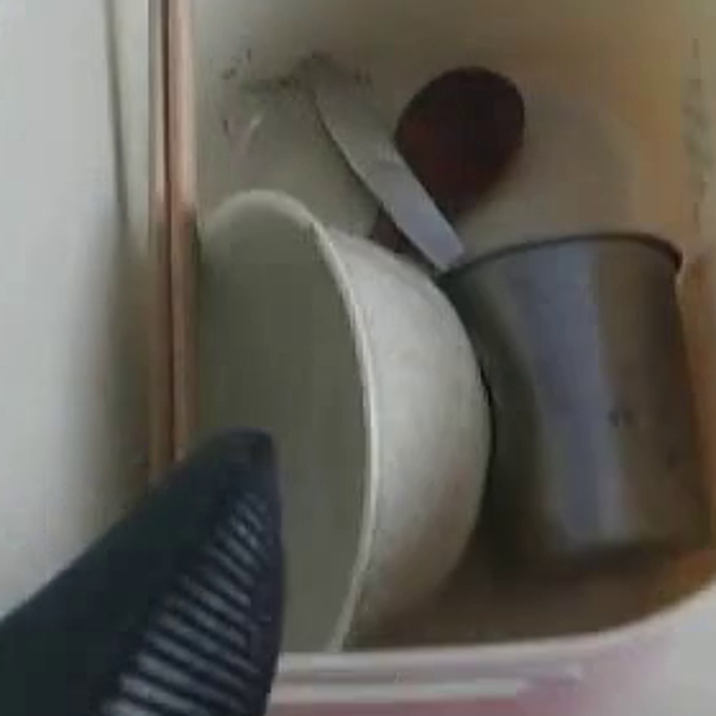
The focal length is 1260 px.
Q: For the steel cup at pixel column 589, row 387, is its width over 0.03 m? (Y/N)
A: Y
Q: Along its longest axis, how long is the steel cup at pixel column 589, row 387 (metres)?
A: About 0.083 m
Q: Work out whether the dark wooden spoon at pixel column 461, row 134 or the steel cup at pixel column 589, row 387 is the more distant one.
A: The dark wooden spoon
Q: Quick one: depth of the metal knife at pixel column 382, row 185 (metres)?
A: About 0.422 m
